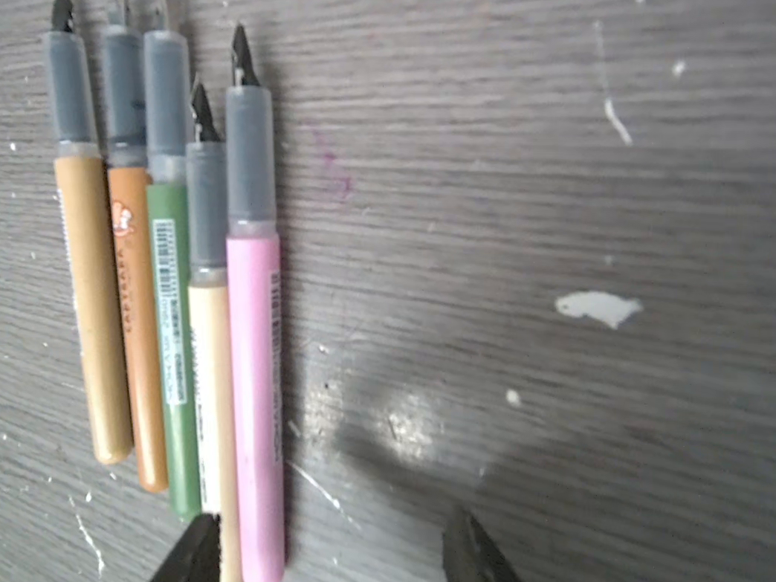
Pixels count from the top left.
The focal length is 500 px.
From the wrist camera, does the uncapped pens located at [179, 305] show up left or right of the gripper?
left

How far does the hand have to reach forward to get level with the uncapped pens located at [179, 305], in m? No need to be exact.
0.04 m

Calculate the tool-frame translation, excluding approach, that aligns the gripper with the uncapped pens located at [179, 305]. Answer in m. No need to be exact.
0.04 m left, 0.02 m up

